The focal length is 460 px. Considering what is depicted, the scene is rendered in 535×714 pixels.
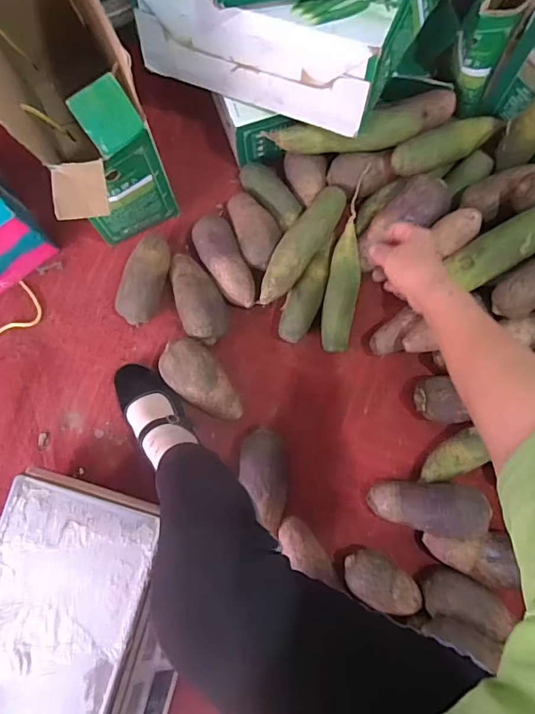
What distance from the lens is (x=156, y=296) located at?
0.776 meters

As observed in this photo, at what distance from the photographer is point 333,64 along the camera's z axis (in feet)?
1.972

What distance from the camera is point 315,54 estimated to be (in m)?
0.600

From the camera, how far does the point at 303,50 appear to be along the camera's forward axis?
0.603 metres

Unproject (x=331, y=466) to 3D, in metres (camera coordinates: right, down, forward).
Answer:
(0.107, 0.183, 0.777)

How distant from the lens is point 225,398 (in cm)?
74.5

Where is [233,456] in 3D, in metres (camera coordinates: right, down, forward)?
(-0.057, 0.166, 0.772)

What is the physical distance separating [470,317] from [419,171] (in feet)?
1.345

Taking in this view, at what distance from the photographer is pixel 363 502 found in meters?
0.758

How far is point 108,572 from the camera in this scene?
65.4 cm

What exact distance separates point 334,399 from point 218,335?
225 millimetres

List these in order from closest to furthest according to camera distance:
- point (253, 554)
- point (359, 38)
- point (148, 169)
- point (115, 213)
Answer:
1. point (253, 554)
2. point (359, 38)
3. point (148, 169)
4. point (115, 213)

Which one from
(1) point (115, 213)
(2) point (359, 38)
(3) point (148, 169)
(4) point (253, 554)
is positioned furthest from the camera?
(1) point (115, 213)

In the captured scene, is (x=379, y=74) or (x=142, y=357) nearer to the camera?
(x=379, y=74)

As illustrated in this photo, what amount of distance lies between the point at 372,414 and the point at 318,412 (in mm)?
91

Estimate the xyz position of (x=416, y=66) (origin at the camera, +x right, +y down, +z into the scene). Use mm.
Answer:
(243, -474, 757)

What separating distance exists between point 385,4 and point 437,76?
0.741 ft

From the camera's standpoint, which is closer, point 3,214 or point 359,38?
point 359,38

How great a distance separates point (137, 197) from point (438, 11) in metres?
0.567

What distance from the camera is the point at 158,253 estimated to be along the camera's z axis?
0.772 metres

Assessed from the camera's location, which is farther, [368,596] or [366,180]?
[366,180]

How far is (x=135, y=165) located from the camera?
25.51 inches

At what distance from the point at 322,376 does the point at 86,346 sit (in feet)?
1.384
